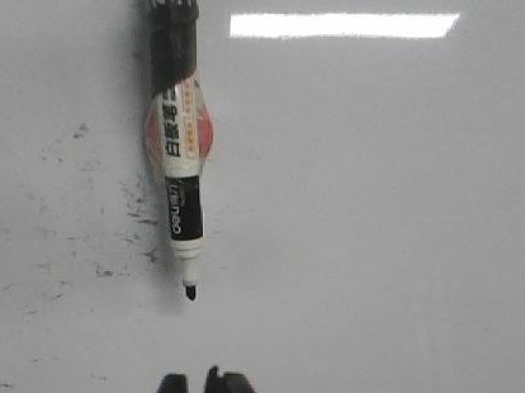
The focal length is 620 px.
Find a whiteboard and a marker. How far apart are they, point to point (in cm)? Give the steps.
Whiteboard: at (405, 288), depth ≈ 30.0 cm
Marker: at (176, 95), depth ≈ 24.4 cm
Gap across the image ≈ 13.1 cm
Depth gap = 30.0 − 24.4 = 5.6 cm
Straight-line distance = √(gap across the image² + depth gap²) = √(13.1² + 5.6²) = 14.2 cm
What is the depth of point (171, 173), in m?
0.255
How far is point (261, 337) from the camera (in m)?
0.305
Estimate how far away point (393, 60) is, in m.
0.266
